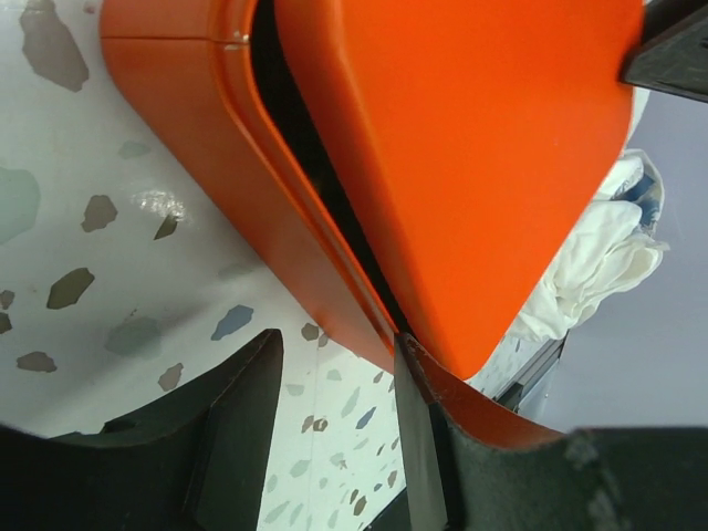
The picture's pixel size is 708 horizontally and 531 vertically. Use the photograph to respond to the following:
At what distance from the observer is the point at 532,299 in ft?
1.349

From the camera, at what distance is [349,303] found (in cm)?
14.5

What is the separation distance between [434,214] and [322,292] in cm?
5.2

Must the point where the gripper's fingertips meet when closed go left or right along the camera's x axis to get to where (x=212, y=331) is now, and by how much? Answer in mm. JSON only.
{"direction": "left", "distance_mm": 49}

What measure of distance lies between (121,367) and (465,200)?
124 mm

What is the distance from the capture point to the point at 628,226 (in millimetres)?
422

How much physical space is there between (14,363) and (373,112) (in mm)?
117

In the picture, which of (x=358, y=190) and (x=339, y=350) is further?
(x=339, y=350)

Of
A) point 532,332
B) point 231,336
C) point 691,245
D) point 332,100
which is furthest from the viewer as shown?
point 691,245

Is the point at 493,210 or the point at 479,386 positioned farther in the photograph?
the point at 479,386

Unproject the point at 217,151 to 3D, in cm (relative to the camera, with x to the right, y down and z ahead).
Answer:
(-3.4, -2.8, 10.3)

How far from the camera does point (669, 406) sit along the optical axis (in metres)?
0.631

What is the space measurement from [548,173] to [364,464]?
0.756 feet

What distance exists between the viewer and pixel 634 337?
0.640 meters

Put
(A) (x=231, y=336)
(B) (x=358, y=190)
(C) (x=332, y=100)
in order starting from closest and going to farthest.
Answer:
(C) (x=332, y=100) < (B) (x=358, y=190) < (A) (x=231, y=336)

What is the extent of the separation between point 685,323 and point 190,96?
2.320 ft

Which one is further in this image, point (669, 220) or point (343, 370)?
point (669, 220)

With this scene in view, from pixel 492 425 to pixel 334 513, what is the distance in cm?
26.7

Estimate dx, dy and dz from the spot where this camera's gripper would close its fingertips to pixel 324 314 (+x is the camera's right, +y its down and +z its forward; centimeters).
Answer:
(-0.7, -0.5, 3.3)

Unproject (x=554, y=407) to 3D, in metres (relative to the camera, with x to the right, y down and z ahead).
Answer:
(0.336, 0.241, 0.744)

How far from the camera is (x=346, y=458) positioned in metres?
0.281

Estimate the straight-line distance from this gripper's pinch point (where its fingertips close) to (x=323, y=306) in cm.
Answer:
2.7

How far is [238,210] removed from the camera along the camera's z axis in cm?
13.5

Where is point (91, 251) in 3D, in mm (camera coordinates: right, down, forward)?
(-77, -5, 122)

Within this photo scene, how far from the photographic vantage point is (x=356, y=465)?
0.295 m

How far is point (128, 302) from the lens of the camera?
0.136 metres

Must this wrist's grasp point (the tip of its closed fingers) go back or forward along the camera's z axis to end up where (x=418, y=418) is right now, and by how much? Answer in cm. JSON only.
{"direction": "back", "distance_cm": 6.3}
